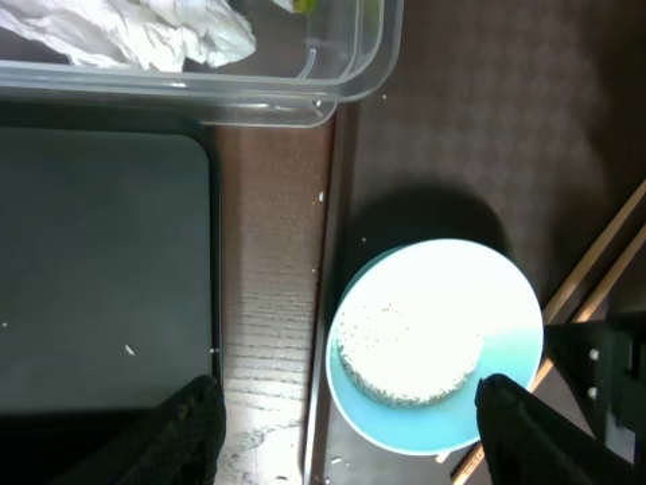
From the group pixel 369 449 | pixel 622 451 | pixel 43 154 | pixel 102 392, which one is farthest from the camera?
pixel 369 449

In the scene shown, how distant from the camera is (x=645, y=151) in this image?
10.66 inches

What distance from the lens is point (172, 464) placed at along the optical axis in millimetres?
73

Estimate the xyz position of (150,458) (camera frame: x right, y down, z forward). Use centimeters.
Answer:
(-2.5, 3.2, 6.5)

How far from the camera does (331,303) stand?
0.262 meters

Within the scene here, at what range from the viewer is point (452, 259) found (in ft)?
0.818

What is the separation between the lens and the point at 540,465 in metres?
0.064

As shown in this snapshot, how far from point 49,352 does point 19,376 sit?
0.82 inches

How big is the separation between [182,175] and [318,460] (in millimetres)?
194

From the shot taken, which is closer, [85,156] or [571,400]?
[85,156]

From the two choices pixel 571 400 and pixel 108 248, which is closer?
pixel 108 248

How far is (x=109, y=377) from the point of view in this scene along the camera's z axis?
25.3cm

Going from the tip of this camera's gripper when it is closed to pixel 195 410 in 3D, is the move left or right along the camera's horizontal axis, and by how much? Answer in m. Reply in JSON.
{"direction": "left", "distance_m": 0.028}

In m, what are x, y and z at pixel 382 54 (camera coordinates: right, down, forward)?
(0.020, -0.061, 0.142)

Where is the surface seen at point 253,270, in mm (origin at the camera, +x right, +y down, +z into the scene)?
(-39, 16, 255)

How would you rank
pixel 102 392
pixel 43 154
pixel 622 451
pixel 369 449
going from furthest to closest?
pixel 369 449 → pixel 102 392 → pixel 43 154 → pixel 622 451

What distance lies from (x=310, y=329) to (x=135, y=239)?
0.363 feet

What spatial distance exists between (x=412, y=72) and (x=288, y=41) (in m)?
0.070

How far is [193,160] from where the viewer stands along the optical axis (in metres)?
0.237

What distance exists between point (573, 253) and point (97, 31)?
0.294 metres

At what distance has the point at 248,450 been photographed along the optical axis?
27.5 cm

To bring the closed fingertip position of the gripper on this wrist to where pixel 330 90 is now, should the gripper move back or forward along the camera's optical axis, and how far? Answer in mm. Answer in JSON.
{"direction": "forward", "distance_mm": 47}

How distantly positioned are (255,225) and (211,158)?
0.141 ft

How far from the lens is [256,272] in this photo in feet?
0.837

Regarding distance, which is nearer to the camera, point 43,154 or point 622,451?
point 622,451

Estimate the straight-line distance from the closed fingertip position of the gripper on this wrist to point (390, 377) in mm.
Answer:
179

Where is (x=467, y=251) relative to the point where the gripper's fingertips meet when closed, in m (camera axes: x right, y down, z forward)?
(0.076, -0.029, 0.143)
